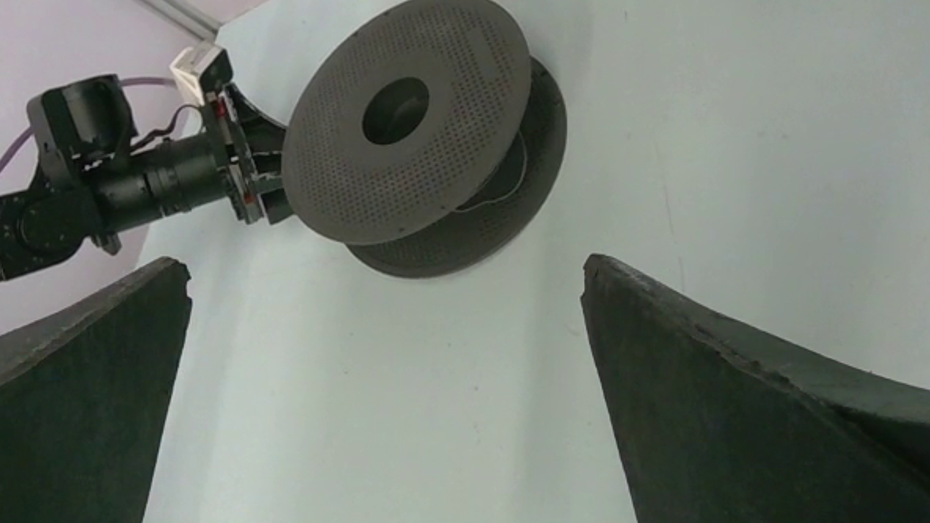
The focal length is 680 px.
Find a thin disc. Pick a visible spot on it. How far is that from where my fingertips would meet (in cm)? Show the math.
Where the fingertips would meet: pixel (384, 272), depth ≈ 14.9 cm
Thin disc: pixel (412, 104), depth ≈ 49.2 cm
Forward = object depth - fingertip depth = 49.2 - 14.9 = 34.3 cm
Right of the fingertips ≈ 1.9 cm
Down from the fingertips ≈ -8.2 cm
Total distance = √(forward² + right² + down²) = √(34.3² + 1.9² + (-8.2)²) = 35.3 cm
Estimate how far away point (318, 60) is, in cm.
73.4
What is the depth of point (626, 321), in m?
0.124
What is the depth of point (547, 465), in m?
0.367
